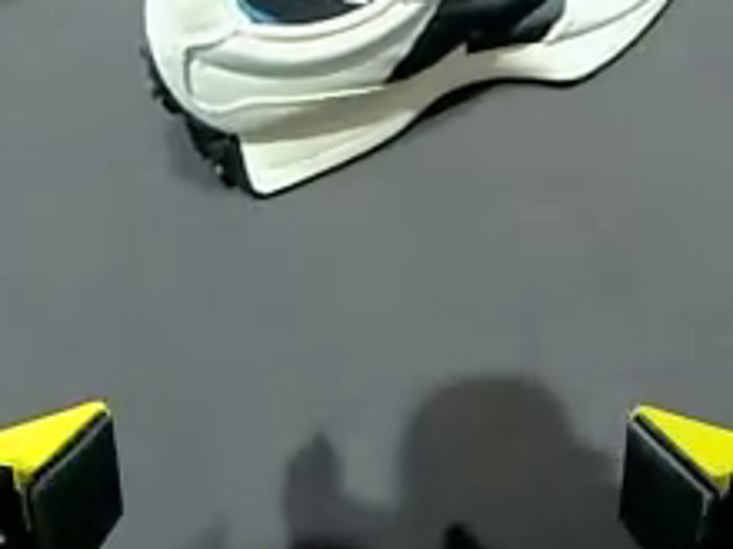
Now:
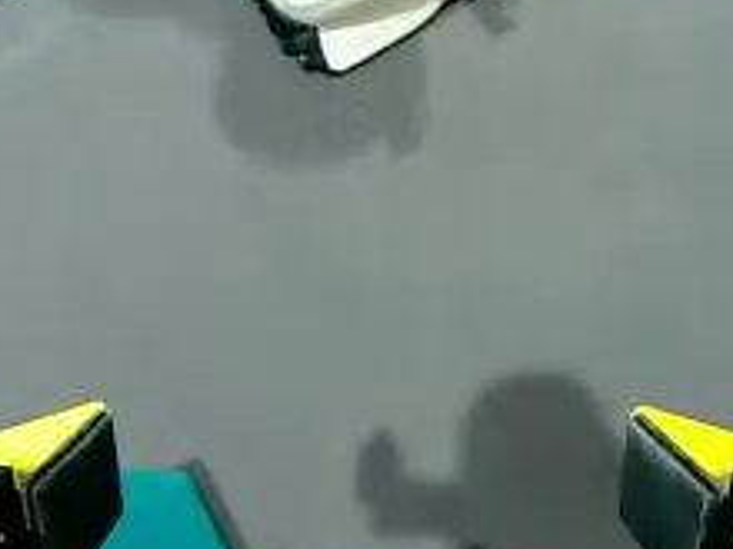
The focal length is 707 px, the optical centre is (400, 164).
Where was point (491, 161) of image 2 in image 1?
[449, 354]
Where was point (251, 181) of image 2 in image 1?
[134, 325]
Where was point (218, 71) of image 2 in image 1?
[117, 163]
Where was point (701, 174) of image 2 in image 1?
[724, 402]
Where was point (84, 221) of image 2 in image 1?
out of view
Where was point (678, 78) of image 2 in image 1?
[717, 262]
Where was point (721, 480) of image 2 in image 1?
on the gripper
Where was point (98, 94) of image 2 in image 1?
out of view
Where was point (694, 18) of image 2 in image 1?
out of view
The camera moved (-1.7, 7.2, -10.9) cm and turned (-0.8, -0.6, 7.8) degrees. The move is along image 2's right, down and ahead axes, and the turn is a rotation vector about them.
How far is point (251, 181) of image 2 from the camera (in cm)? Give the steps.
In image 1: (134, 325)
Lens distortion: too large to triangulate
Depth ≈ 39.8 cm
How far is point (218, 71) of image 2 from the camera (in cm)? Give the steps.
In image 1: (117, 163)
Lens distortion: too large to triangulate
Depth ≈ 43.1 cm
